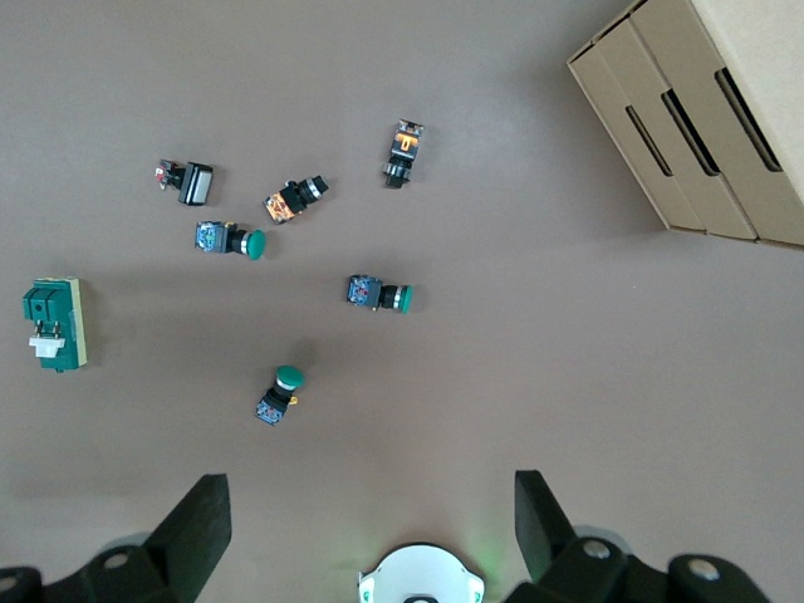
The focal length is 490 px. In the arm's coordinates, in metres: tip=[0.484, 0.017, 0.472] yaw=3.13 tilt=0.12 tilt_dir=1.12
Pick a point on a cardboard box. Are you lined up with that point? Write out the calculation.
Cardboard box: pixel (680, 113)
Going straight down, the gripper lands at: (411, 268)
Offset right in the image ≈ 0.242 m
Offset up in the image ≈ 0.161 m
Image right, in the arm's axes = (cos(yaw), sin(yaw)) = (cos(3.13), sin(3.13)) = (-1.000, 0.012)
Image up, in the arm's axes = (-sin(yaw), cos(yaw)) = (-0.012, -1.000)
Move = offset right × image right + offset up × image up = 0.242 × (-1.000, 0.012) + 0.161 × (-0.012, -1.000) = (-0.244, -0.158) m
Goal = tip + move = (0.484, 0.017) + (-0.244, -0.158) = (0.240, -0.141) m
Distance to move = √((-0.244)² + (-0.158)²) = 0.291 m
Lined up (within 0.02 m)? 0.291 ≥ 0.02, so no
